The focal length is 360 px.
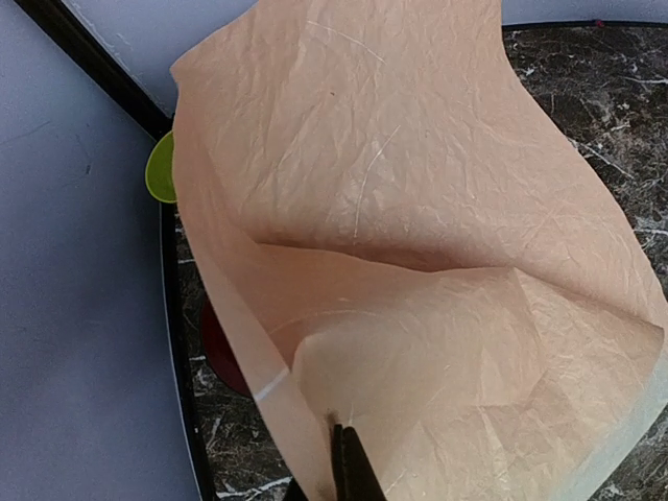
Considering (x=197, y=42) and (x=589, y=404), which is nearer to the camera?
(x=589, y=404)

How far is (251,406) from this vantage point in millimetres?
349

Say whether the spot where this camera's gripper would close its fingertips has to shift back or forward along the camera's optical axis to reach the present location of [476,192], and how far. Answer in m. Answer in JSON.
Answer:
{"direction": "forward", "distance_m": 0.179}

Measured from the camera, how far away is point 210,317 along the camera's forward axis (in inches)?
14.59

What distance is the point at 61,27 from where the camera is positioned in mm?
284

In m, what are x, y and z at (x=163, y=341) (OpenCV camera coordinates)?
(-0.207, 0.115, 0.417)

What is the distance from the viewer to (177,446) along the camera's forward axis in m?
0.37

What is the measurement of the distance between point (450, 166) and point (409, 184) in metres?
0.04

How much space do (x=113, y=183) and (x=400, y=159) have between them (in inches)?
13.75

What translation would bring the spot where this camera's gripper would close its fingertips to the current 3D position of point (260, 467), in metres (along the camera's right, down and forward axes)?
(-0.071, 0.173, 0.235)

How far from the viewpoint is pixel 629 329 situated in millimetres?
227

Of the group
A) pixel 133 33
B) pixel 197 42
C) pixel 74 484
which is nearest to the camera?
pixel 74 484

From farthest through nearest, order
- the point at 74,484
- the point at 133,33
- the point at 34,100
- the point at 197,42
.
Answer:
1. the point at 197,42
2. the point at 133,33
3. the point at 34,100
4. the point at 74,484

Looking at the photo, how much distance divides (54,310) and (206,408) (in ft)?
0.63

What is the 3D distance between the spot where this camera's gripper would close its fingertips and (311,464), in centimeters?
2.3

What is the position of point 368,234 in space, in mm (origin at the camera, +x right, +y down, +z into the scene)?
(32, -13, 262)

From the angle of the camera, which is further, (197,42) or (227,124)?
(197,42)

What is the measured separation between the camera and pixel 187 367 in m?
0.38

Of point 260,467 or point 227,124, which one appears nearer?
point 227,124

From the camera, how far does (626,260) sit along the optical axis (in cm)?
25.8

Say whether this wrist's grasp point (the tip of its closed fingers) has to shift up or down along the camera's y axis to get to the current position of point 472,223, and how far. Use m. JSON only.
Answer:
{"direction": "up", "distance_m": 0.076}

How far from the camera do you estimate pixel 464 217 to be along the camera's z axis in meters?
0.27

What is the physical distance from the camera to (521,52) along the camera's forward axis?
409mm

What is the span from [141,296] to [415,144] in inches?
14.02

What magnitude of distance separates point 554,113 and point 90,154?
58.3 cm

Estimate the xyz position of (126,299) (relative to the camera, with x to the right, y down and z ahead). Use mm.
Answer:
(-231, 55, 371)

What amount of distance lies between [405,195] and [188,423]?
350mm
